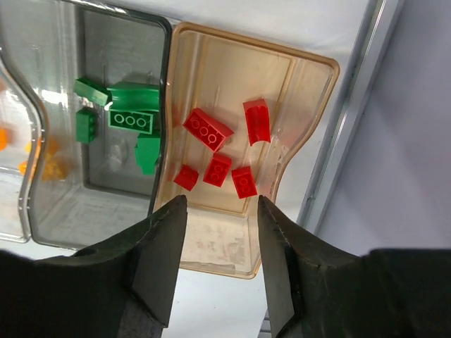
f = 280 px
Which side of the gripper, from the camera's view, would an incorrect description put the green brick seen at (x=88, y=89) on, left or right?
Right.
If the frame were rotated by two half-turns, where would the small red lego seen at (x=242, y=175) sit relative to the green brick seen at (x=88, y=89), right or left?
Right.
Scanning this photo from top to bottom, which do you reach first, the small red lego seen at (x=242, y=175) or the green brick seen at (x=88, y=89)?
The green brick.
